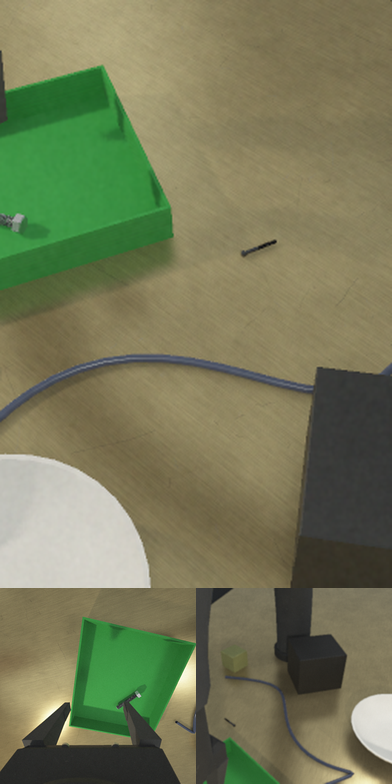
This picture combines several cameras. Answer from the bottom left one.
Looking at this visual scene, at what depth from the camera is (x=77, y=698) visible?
0.733 feet

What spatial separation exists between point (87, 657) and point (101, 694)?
0.072 m

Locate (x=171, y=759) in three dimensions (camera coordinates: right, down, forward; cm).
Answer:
(18.0, 17.9, 27.2)

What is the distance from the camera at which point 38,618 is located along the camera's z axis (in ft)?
0.592

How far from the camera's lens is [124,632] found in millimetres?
176

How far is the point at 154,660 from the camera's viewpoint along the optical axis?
0.618ft

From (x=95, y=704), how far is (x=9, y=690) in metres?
0.169

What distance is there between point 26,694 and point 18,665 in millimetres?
57

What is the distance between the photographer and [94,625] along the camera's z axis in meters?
0.176

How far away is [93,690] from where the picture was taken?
0.707 feet

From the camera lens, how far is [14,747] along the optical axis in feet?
0.941

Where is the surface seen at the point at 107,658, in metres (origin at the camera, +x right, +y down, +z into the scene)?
(0.017, -0.047, 0.192)

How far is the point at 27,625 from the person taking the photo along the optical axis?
0.185 metres

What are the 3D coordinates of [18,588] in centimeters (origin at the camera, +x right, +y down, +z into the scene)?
(-11.3, -13.9, 16.8)

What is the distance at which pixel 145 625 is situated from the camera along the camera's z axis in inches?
6.82

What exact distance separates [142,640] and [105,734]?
0.206m
